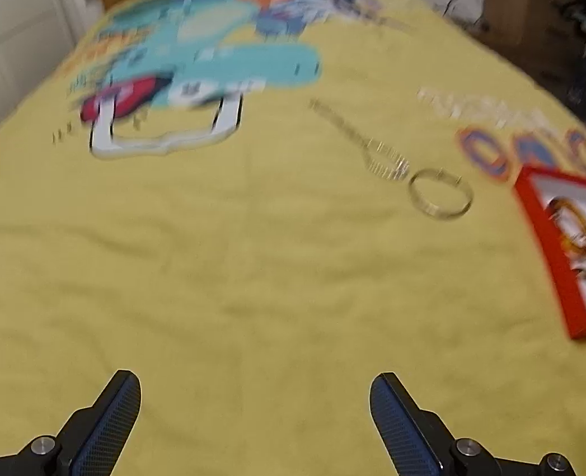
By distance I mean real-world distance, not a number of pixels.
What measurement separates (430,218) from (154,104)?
17.68 inches

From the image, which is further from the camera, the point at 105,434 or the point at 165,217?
the point at 165,217

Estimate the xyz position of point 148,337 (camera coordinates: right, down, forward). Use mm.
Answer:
(-114, 77, 247)

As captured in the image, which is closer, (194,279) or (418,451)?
(418,451)

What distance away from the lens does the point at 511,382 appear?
0.208 m

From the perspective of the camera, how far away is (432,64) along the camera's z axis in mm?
632

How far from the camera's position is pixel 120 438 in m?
0.078

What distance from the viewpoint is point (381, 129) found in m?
0.420

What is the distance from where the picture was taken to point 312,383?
0.221 meters

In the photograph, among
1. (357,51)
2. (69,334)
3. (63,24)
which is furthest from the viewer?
(63,24)

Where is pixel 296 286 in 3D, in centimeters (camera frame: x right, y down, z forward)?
(0.3, 3.9, 27.3)

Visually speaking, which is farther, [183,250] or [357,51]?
[357,51]

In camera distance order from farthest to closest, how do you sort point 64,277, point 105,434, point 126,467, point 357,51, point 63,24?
1. point 63,24
2. point 357,51
3. point 64,277
4. point 126,467
5. point 105,434

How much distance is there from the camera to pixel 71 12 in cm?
130.8

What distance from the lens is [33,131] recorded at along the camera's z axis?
1.784ft

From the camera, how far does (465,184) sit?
352 mm

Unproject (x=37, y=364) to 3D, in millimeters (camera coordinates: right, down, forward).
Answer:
(-224, 107, 227)

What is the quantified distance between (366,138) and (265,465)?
1.186 ft

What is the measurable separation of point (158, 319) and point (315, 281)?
0.131 metres

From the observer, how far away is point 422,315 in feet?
0.823

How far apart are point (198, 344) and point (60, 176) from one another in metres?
0.349

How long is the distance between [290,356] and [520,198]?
319mm

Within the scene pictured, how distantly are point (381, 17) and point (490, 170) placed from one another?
85.8 centimetres
